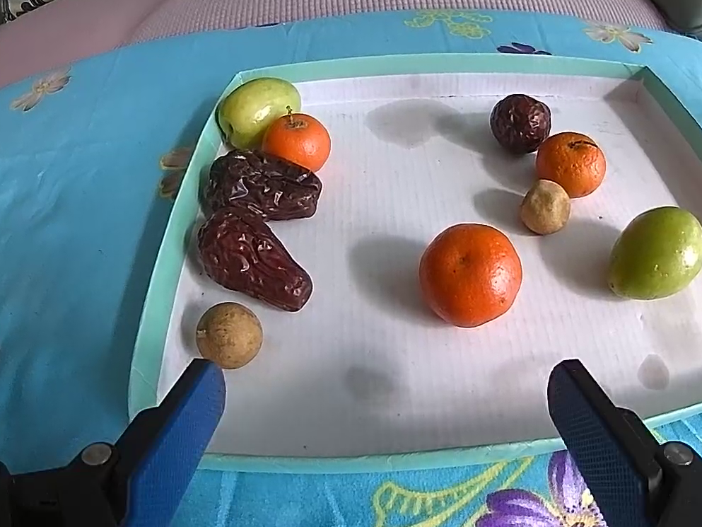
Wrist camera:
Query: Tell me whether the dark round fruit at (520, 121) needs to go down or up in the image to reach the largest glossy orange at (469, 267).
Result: down
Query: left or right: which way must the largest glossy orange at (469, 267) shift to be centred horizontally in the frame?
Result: left
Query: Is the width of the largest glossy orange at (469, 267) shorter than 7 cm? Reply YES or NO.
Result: YES
